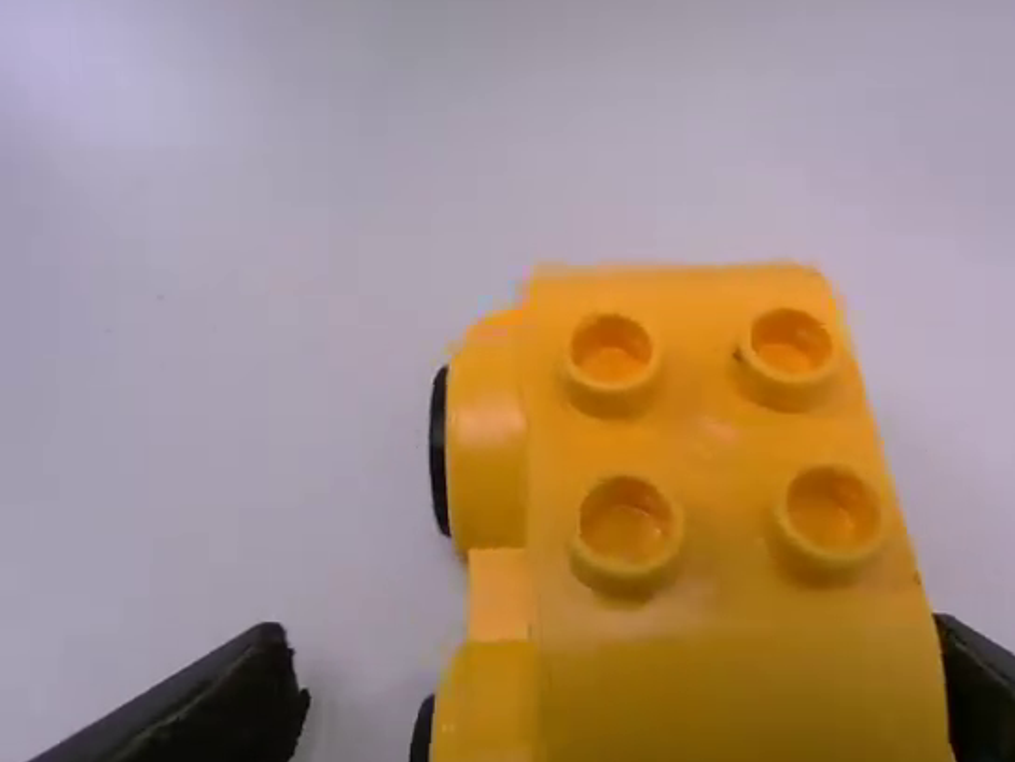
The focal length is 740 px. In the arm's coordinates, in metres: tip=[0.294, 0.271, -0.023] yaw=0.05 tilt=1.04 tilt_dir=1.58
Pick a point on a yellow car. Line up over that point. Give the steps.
Yellow car: at (726, 701)
Where the gripper would land: (604, 661)
Gap right in the picture ≈ 0.011 m
Gap up in the picture ≈ -0.010 m
Picture right, in the arm's axes = (cos(yaw), sin(yaw)) = (cos(0.05), sin(0.05)) = (0.999, 0.050)
Picture up, in the arm's axes = (-sin(yaw), cos(yaw)) = (-0.050, 0.999)
Move = gap right * picture right + gap up * picture up = 0.011 * (0.999, 0.050) + (-0.010) * (-0.050, 0.999) = (0.011, -0.009) m
Target = tip + move = (0.294, 0.271) + (0.011, -0.009) = (0.305, 0.262) m
Distance to move = sqrt(0.011^2 + (-0.009)^2) = 0.014 m
Already lined up (within 0.02 m)? 0.014 < 0.02, so yes
